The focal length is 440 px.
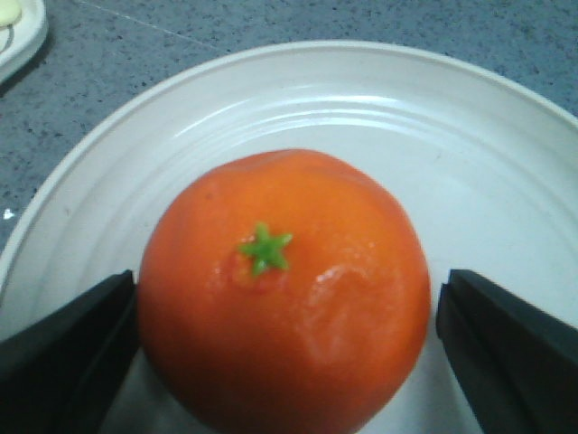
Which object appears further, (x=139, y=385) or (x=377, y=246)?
(x=139, y=385)

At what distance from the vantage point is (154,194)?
0.149m

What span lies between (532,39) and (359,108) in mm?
115

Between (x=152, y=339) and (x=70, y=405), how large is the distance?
0.67 inches

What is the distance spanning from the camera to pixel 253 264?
7.9 cm

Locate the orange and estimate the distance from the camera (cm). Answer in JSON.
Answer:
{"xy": [284, 289], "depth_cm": 7.6}

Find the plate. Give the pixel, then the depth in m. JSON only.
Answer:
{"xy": [470, 154], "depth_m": 0.166}

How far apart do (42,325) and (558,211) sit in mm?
155

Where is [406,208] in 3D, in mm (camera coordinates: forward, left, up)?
(157, -42, -4)

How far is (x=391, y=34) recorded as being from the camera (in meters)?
0.218

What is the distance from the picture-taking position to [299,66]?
166 mm

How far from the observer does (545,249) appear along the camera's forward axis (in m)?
0.150

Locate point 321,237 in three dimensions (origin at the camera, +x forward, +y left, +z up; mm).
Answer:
(81, -6, -7)

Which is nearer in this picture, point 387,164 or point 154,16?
point 387,164

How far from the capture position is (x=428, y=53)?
0.166 m

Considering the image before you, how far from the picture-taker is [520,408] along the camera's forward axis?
73mm

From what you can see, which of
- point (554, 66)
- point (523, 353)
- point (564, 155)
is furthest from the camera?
point (554, 66)

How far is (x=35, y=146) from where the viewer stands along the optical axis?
171 mm

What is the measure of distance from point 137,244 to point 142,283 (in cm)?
5.5
